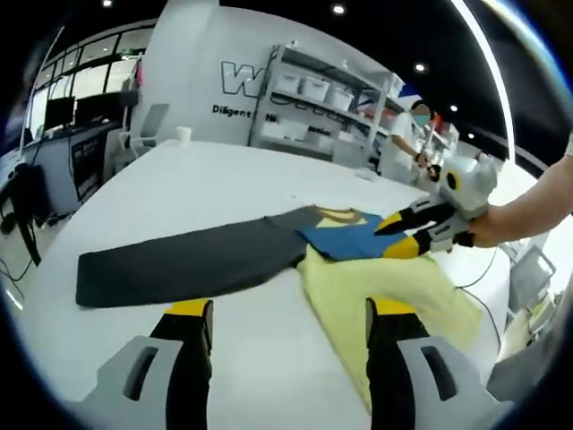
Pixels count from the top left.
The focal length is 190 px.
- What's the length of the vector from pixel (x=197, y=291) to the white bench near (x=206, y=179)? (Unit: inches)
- Roughly 12.8 in in a straight line.
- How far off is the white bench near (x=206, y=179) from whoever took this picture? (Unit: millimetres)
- Looks like 432 mm.
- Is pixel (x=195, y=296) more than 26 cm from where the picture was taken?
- no
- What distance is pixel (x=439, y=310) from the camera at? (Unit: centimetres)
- Looks like 21.9 cm.
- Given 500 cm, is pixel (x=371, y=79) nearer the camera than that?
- yes
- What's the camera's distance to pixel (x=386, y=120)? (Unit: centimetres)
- The depth is 255.3 cm.
